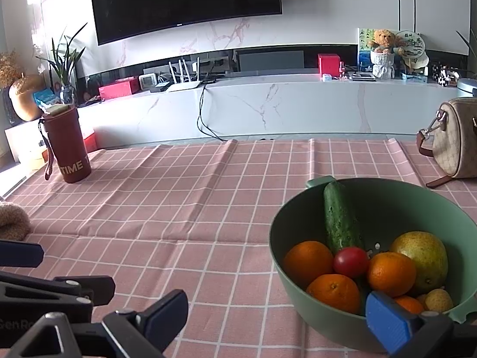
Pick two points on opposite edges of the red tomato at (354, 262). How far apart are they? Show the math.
Actual size ≈ 3.0 cm
Endpoints: (334, 255), (368, 268)
Size in pixels = √((368 − 334)² + (268 − 255)²) = 36 px
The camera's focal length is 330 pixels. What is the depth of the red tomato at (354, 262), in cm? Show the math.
Distance from the camera = focal length × actual size ÷ size in pixels = 330 × 3.0 ÷ 36 = 27.5 cm
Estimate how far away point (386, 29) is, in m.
1.622
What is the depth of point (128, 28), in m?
1.598
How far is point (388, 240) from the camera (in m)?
0.357
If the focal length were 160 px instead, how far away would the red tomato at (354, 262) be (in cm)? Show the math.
Distance from the camera = focal length × actual size ÷ size in pixels = 160 × 3.0 ÷ 36 = 13.3 cm
